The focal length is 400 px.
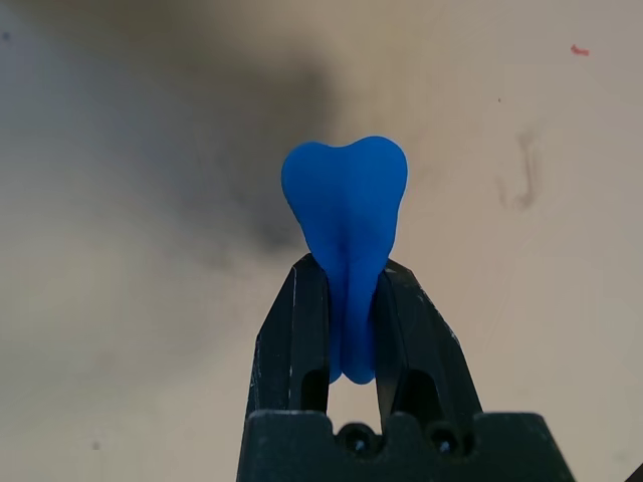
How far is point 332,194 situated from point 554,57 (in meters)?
0.13

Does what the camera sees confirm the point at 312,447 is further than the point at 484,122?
No

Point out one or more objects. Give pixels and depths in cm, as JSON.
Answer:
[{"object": "eraser", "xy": [346, 201], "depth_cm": 9.8}]

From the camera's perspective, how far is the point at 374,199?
9.8cm

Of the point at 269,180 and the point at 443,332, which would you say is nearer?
the point at 443,332

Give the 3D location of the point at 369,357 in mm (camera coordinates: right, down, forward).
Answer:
(15, 32, 109)

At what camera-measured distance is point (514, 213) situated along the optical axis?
0.590ft

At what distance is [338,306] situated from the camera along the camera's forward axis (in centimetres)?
10.5

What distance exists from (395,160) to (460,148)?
83 mm

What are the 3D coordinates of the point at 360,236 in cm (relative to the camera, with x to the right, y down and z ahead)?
(1.1, -0.1, 10.0)

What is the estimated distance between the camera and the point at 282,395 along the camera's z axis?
7.3cm

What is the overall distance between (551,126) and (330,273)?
0.437 feet

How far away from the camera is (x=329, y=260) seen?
0.10m

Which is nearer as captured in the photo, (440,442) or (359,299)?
(440,442)

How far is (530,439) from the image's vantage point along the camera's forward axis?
61 millimetres

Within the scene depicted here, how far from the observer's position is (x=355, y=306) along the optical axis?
4.07 inches

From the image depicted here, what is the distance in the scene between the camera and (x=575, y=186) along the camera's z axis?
0.18m
